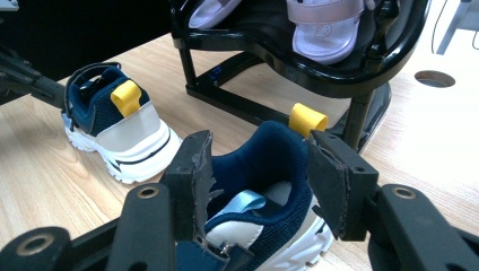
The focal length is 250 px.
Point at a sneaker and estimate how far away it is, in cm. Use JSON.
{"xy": [115, 127], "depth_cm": 23.5}
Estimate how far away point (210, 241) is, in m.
0.122
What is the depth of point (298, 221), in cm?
14.8
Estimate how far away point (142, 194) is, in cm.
6.9
